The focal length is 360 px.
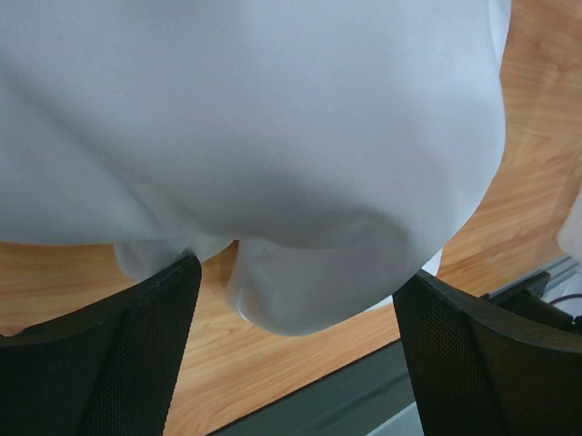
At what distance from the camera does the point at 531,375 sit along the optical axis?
2.41 inches

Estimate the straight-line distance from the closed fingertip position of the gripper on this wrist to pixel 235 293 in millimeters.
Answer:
37

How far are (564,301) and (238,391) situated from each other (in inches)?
25.36

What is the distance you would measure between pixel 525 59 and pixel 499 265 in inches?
9.32

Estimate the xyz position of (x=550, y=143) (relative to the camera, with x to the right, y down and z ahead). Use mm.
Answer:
(260, -79, 360)

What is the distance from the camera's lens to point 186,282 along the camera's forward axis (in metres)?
0.134

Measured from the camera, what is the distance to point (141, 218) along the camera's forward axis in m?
0.109

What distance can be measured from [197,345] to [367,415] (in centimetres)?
23.9

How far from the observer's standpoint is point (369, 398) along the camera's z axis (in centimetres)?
33.9

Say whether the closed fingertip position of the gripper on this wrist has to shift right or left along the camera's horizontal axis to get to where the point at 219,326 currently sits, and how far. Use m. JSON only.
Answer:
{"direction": "left", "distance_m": 0.042}

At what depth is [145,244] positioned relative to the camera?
125mm

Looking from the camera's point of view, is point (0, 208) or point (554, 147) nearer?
point (0, 208)

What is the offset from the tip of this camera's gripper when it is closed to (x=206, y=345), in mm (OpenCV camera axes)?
(-49, 49, 47)

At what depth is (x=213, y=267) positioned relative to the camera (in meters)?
0.178

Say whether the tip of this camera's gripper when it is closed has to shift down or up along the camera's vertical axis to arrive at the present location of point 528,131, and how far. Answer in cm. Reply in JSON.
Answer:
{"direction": "up", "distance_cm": 10.2}

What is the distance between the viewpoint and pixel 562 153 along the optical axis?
39.0cm

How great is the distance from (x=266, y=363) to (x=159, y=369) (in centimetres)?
13.7

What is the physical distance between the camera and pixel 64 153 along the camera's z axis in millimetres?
92

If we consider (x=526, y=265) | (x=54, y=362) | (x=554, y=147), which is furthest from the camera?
(x=526, y=265)

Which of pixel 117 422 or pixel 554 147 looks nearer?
pixel 117 422

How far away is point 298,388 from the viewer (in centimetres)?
27.0

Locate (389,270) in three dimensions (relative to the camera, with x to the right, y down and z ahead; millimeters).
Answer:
(31, 17, 119)

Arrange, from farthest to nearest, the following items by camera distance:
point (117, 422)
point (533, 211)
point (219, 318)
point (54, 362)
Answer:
1. point (533, 211)
2. point (219, 318)
3. point (117, 422)
4. point (54, 362)

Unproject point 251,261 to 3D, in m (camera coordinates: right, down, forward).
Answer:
(-0.019, 0.017, 0.148)

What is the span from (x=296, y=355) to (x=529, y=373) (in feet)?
0.666

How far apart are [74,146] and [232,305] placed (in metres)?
0.109
